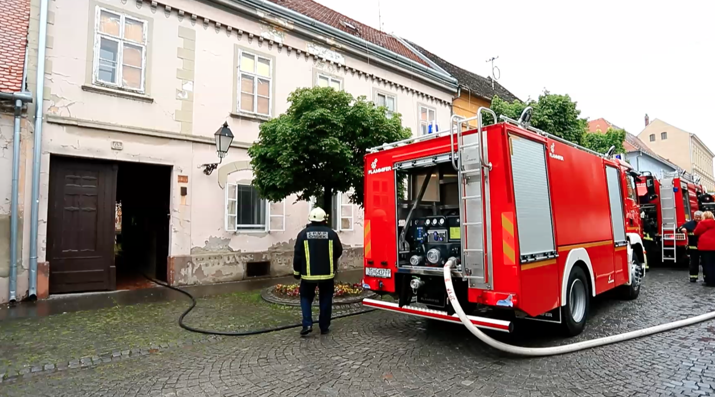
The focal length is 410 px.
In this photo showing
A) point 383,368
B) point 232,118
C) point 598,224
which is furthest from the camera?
point 232,118

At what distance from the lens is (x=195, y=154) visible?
33.6 feet

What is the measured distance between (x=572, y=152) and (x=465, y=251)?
2.56 metres

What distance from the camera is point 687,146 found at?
5584cm

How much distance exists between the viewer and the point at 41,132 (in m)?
8.20

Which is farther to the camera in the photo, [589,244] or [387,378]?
[589,244]

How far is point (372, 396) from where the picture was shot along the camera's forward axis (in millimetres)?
3820

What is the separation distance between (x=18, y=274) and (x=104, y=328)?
3.04m

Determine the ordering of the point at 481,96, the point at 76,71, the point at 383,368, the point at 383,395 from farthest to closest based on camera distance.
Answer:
the point at 481,96
the point at 76,71
the point at 383,368
the point at 383,395

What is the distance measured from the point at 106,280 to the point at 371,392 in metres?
7.63

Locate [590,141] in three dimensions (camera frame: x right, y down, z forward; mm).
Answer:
(11367, -2752, 19924)

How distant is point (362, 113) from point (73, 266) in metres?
6.82

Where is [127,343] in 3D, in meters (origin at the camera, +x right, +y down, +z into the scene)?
(-3.07, 1.94, 5.56)

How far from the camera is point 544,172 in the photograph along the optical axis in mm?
5244

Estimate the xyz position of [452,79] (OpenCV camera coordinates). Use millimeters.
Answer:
(3926, -4938, 17069)

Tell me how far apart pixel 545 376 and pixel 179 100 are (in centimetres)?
947

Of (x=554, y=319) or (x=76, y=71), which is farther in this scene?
(x=76, y=71)

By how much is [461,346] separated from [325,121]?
14.7 ft

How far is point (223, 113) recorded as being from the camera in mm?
10769

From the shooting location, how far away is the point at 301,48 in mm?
12271

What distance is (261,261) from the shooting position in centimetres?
1107

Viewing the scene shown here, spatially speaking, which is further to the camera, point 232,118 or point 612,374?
point 232,118

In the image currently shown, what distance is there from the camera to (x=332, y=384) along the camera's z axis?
4.12m
